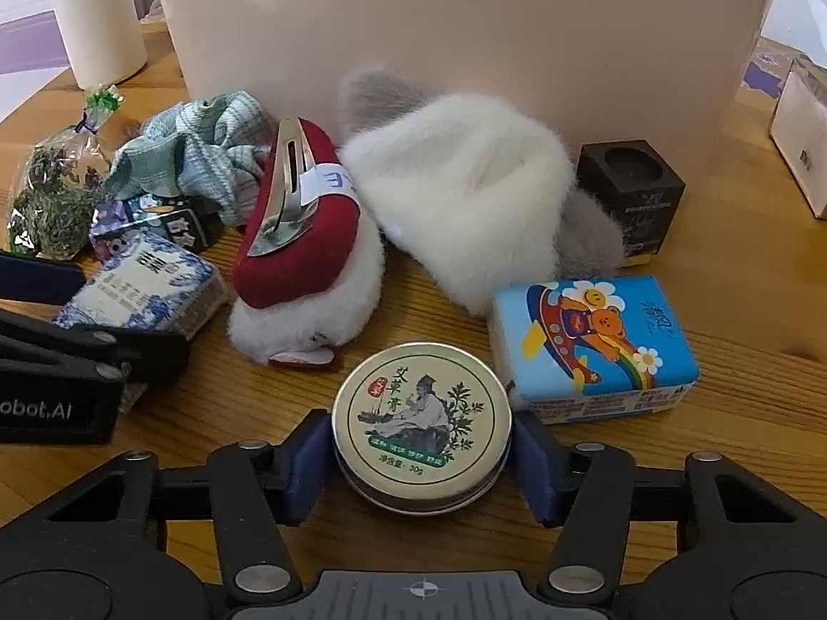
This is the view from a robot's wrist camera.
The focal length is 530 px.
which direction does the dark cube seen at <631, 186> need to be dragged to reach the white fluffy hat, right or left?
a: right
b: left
b

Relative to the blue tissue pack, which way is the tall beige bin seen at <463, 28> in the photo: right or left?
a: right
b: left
b

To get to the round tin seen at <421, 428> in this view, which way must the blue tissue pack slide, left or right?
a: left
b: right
a

